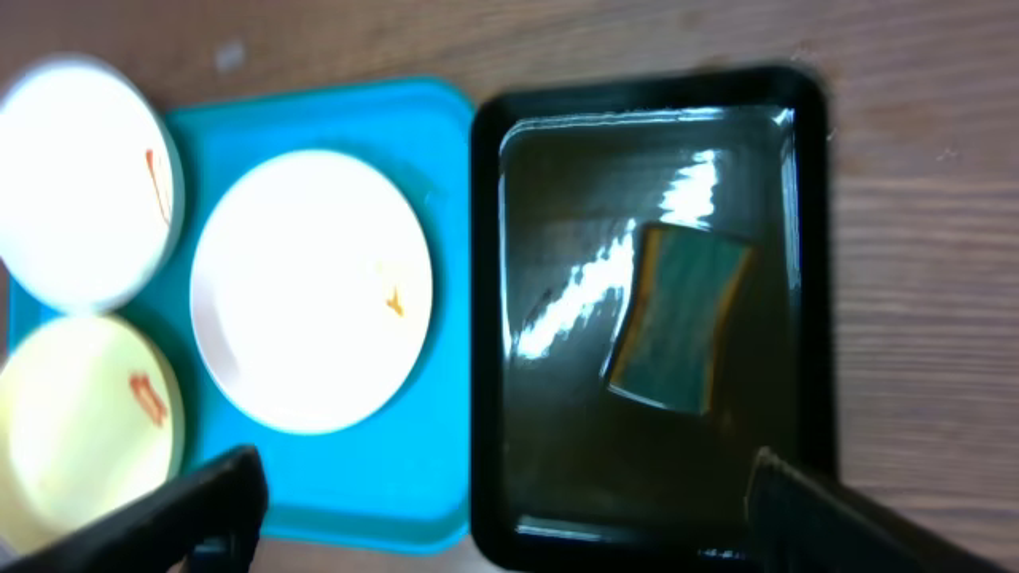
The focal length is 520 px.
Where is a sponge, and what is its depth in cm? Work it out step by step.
Pixel: (677, 319)
Edge pixels: (653, 407), (700, 233)
Apparent size = √((700 - 653)² + (407 - 233)²) = 180 px
Real size ≈ 10.4 cm
Distance from the camera = focal length · real size / apparent size = 520 · 10.4 / 180 = 30.0 cm
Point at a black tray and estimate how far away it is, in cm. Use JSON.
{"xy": [488, 319], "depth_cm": 32.0}
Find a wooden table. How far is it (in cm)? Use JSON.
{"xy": [908, 46], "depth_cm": 27.6}
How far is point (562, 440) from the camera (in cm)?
31.2
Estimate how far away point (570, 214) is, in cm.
31.6
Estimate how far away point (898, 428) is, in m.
0.270
